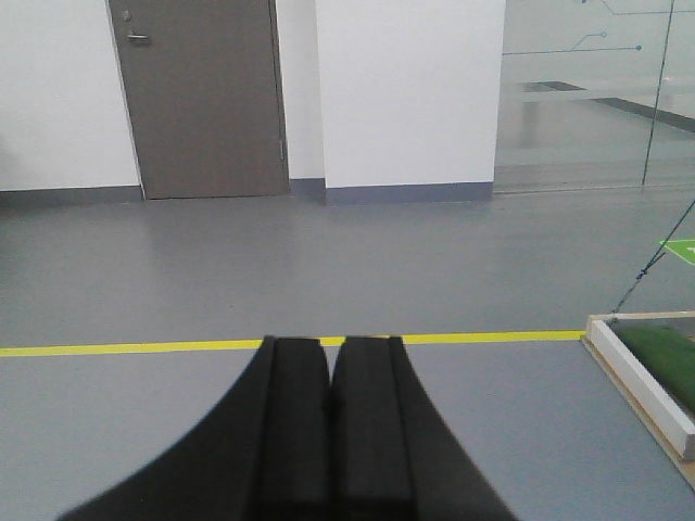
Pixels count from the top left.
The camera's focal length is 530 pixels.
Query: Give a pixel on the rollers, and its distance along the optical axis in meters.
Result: not found
